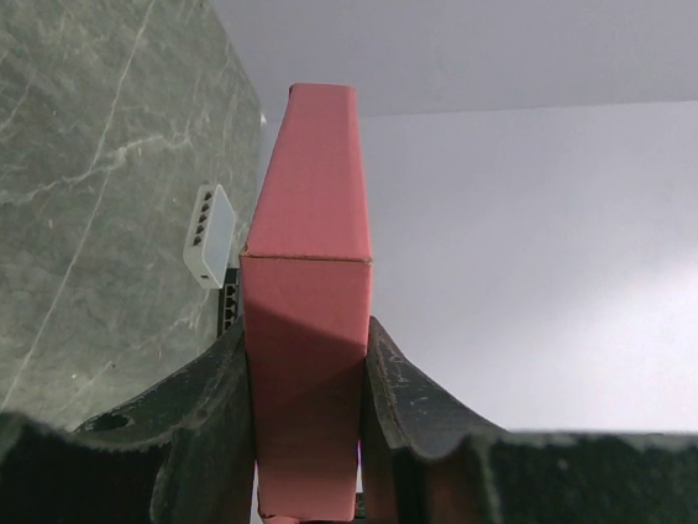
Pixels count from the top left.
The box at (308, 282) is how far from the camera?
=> Approximately 10.1 centimetres.
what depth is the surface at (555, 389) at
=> That's 76.3 centimetres.
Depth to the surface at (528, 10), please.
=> The camera is 66.3 centimetres from the surface at (528, 10).
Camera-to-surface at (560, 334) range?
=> Close to 78.1 centimetres.
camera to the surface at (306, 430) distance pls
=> The camera is 12.2 centimetres from the surface at (306, 430).
